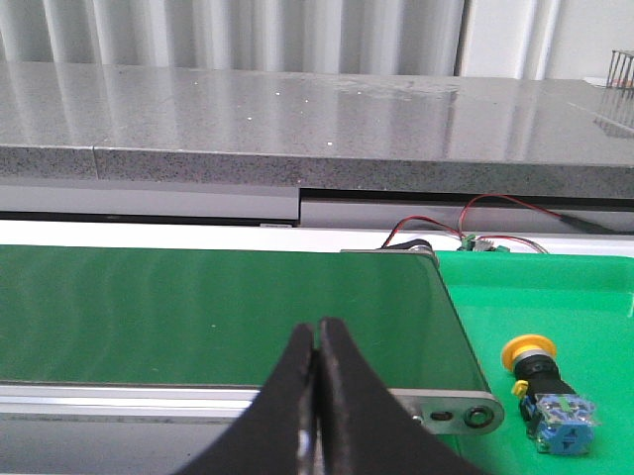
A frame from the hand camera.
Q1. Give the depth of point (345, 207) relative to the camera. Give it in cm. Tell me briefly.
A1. That's 57.6 cm.

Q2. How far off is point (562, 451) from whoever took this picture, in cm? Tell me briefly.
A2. 30.4 cm or so.

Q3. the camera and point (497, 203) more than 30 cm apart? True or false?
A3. True

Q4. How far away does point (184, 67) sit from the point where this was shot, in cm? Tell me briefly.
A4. I'd say 113.3 cm.

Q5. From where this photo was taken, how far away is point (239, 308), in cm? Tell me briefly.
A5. The camera is 32.8 cm from point (239, 308).

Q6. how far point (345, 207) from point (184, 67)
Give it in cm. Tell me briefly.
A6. 73.5 cm or so.

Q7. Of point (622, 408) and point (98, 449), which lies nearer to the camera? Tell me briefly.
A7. Pretty sure it's point (98, 449).

